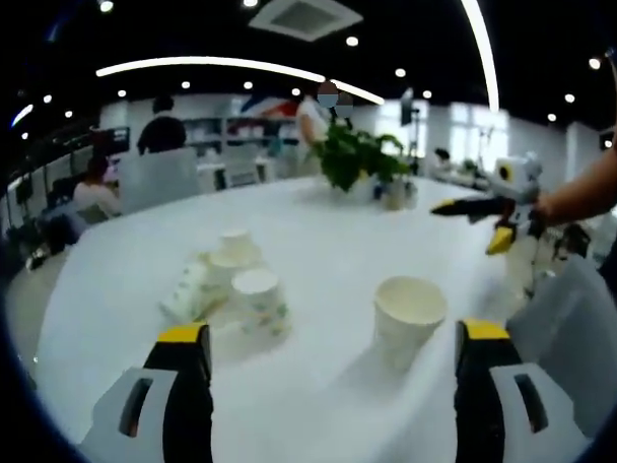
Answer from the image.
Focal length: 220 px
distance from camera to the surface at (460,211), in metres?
0.304
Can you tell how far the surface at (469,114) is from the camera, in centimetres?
346.0
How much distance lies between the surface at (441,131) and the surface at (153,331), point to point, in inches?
227.6
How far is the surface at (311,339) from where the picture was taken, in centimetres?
24.2
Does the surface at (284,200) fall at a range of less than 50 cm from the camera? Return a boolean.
false
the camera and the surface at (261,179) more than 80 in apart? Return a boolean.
true
